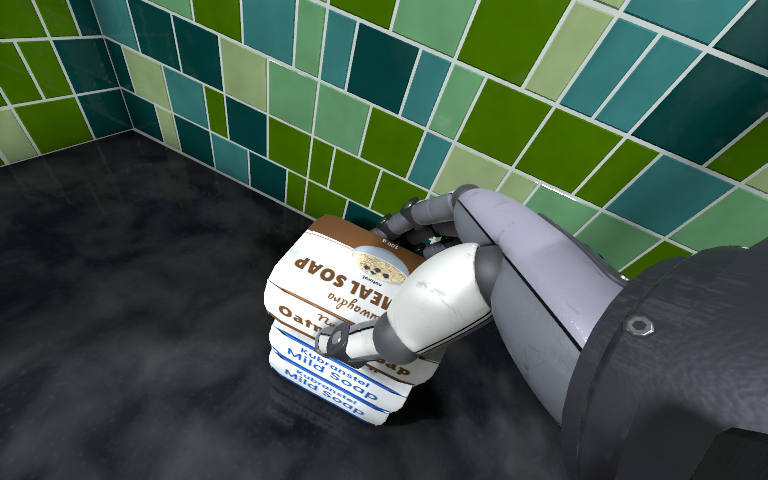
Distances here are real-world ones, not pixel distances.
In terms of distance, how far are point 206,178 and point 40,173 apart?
0.439 feet

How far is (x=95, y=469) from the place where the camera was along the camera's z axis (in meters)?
0.149

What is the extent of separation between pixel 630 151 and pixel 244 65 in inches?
12.08

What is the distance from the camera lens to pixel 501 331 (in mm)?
70

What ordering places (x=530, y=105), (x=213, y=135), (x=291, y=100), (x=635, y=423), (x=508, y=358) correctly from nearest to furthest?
(x=635, y=423)
(x=530, y=105)
(x=291, y=100)
(x=508, y=358)
(x=213, y=135)

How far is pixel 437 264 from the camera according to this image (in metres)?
0.083

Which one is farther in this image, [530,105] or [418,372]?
[530,105]

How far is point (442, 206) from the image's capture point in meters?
0.127

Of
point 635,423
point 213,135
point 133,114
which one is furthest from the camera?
point 133,114

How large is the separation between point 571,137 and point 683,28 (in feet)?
0.219

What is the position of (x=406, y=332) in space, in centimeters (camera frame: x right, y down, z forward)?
(0.7, 2.9, 8.6)

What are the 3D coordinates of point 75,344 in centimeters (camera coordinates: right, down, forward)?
(-20.2, 6.8, 18.3)

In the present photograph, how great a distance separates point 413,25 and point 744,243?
0.270 meters

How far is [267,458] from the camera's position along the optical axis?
0.172m

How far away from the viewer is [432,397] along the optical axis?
0.740 ft

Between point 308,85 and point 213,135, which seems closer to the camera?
point 308,85

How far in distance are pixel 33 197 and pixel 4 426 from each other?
0.198m

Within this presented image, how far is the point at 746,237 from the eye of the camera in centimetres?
18.9

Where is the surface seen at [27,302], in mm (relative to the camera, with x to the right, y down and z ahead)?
(-244, 43, 192)

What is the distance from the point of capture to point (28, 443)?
0.488 feet

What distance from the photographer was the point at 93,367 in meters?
0.178

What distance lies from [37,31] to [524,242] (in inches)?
16.35

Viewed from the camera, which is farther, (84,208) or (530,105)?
(84,208)
